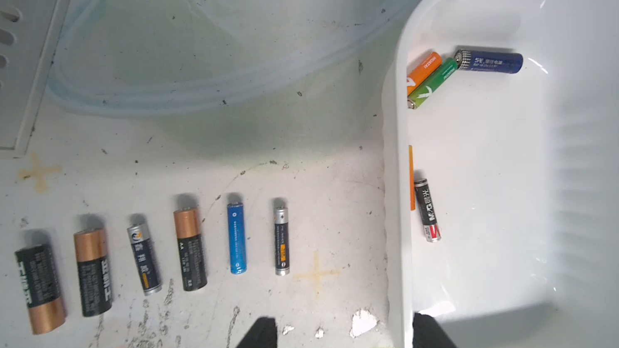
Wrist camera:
Q1. Report the depth value at the dark blue battery at [234, 208]. (Unit: inches) A rough figure will do. Digits only.
A1. 7

Q2. How much does the adjacent Duracell at [90, 239] measure along its longest side? (Unit: inches) A rough figure will do. Digits only.
A2. 2

